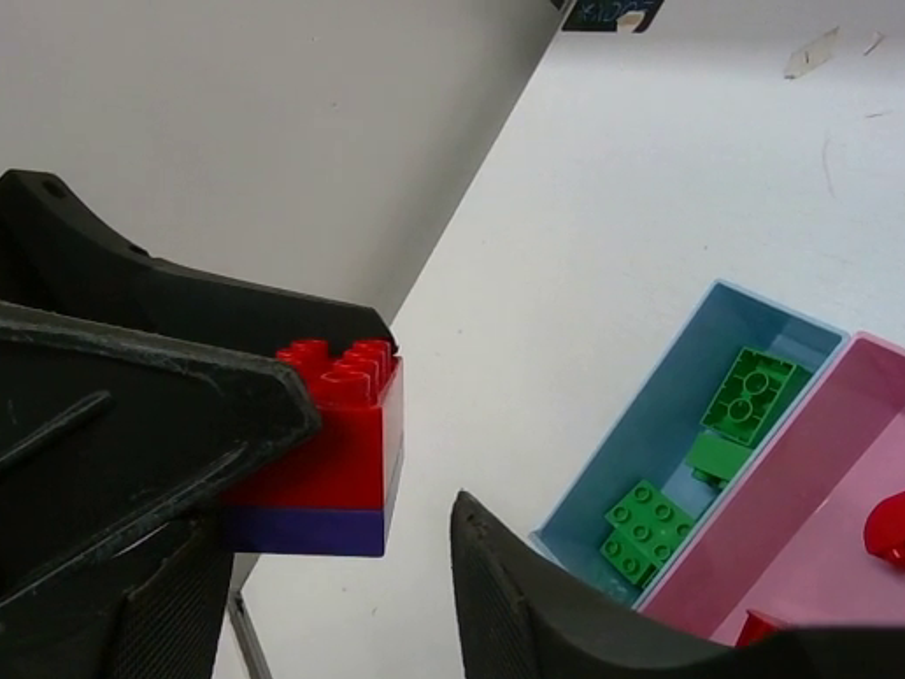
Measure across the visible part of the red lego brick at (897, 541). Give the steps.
Actual span ≈ 3.1 cm
Endpoints: (897, 495), (897, 567)
Apparent span = 567 - 495 = 72 px
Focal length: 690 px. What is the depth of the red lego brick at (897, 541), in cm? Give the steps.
Distance = focal length × actual span / apparent span = 690 × 3.1 / 72 = 29.7 cm
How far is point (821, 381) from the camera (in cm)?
28.8
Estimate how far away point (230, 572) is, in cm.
14.0
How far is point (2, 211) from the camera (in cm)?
19.7
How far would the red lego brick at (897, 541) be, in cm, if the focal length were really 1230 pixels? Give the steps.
Distance = focal length × actual span / apparent span = 1230 × 3.1 / 72 = 53.0 cm
